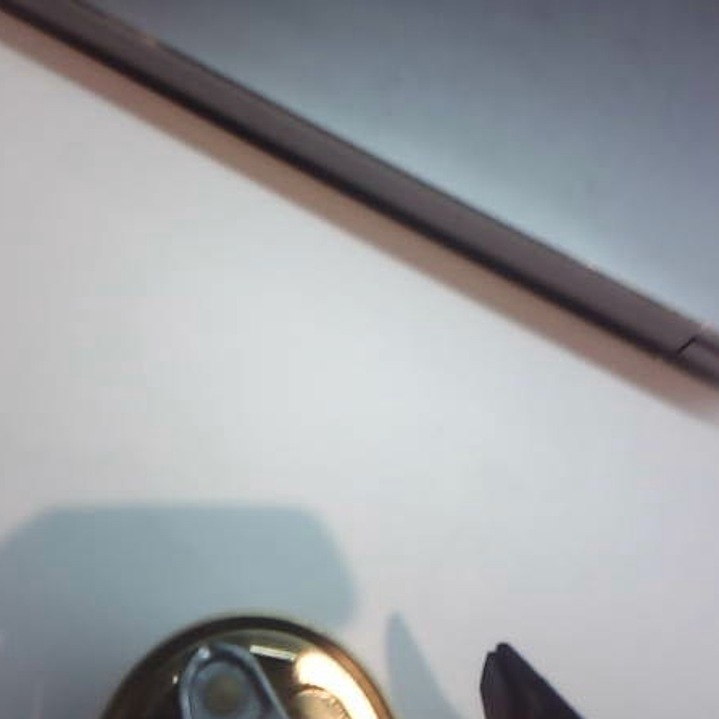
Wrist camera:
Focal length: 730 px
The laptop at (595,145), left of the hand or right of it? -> right
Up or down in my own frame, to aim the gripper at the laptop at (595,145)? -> up
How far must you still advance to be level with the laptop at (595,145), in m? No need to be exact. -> about 0.15 m
